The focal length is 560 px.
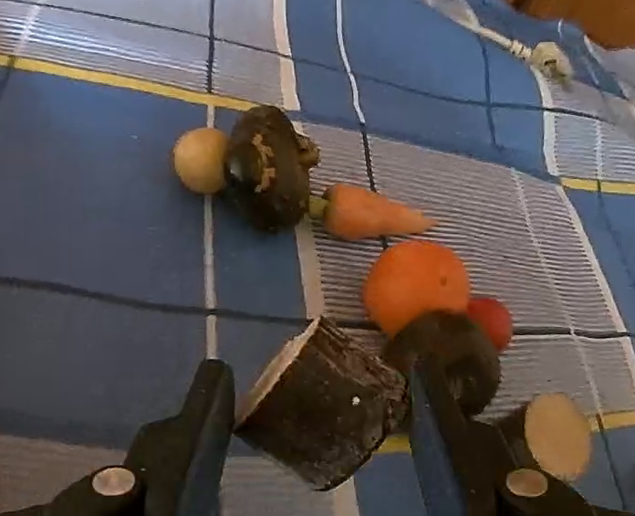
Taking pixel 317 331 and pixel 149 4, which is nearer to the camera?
pixel 317 331

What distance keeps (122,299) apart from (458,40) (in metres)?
0.263

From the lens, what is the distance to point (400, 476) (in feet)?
0.590

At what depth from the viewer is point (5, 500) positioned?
128 mm

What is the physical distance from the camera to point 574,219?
0.309m

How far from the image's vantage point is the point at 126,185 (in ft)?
0.673

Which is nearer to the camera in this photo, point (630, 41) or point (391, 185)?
point (391, 185)

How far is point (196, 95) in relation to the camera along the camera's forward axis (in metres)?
0.247

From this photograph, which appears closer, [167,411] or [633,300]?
[167,411]

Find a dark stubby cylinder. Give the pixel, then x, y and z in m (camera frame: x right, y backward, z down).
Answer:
[326, 413], at (0.002, -0.107, 0.030)

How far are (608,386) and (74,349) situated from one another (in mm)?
233

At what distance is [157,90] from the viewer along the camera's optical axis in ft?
0.783

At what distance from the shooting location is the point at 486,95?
32.9 centimetres

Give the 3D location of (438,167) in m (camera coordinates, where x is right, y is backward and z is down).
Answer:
(0.063, -0.284, -0.046)

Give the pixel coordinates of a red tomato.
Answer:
(490,321)

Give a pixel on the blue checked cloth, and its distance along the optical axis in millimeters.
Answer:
(100, 228), 190 millimeters

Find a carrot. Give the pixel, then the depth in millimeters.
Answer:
[377,212], 229 millimeters

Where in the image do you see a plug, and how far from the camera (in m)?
(551, 55), 0.376 m

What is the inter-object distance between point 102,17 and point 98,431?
204 mm

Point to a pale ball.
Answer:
[200,157]

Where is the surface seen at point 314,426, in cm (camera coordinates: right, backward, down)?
(-0.1, -10.7, 3.3)

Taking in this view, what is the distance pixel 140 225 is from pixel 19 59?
104 millimetres

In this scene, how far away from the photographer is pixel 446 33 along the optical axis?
330 millimetres
